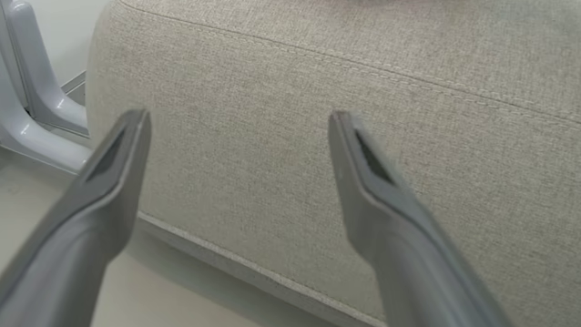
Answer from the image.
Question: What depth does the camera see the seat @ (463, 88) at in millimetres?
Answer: 286 mm

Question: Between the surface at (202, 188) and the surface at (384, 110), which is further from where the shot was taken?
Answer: The surface at (202, 188)

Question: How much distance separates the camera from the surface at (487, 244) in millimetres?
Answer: 299 mm

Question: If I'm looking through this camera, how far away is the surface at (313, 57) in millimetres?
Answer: 303 mm

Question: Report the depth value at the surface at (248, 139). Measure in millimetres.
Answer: 325 mm

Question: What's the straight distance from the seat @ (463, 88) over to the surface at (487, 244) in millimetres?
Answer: 96 mm

